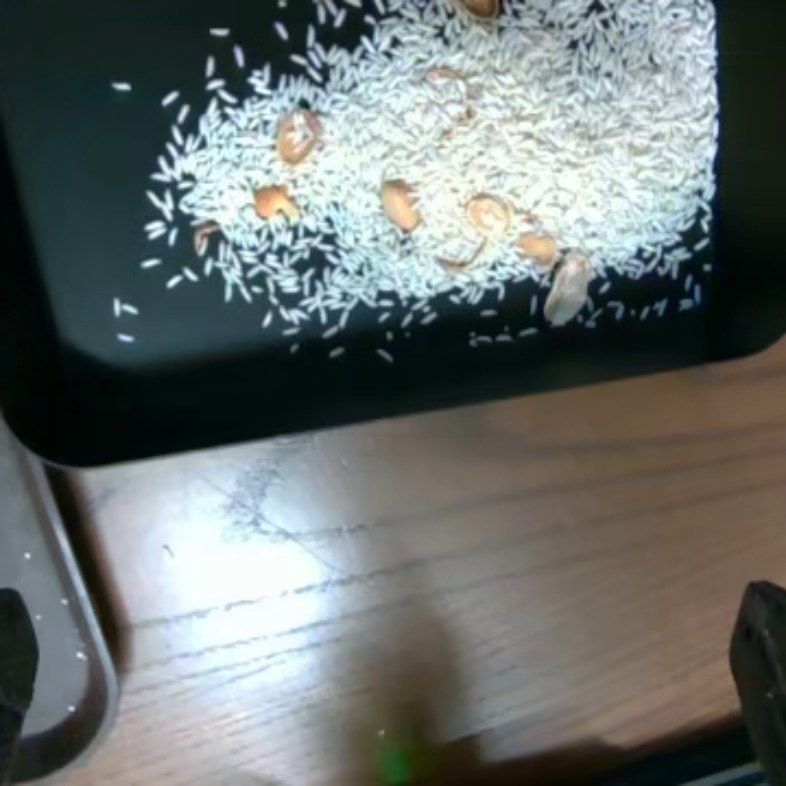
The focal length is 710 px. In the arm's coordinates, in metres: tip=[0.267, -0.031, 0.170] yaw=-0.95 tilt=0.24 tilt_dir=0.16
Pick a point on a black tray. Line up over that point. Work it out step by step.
Black tray: pixel (42, 143)
Where the gripper would land: (320, 379)
Offset right in the picture ≈ -0.095 m
Offset up in the picture ≈ 0.084 m
Picture right, in the arm's axes = (cos(yaw), sin(yaw)) = (cos(-0.95), sin(-0.95)) = (0.582, -0.813)
Picture up, in the arm's axes = (-sin(yaw), cos(yaw)) = (0.813, 0.582)
Move = offset right · picture right + offset up · picture up = -0.095 · (0.582, -0.813) + 0.084 · (0.813, 0.582) = (0.013, 0.126) m
Goal = tip + move = (0.267, -0.031) + (0.013, 0.126) = (0.280, 0.095) m
Distance to move = √(0.013² + 0.126²) = 0.127 m
Lined up to begin with (within 0.02 m)? 0.127 ≥ 0.02, so no
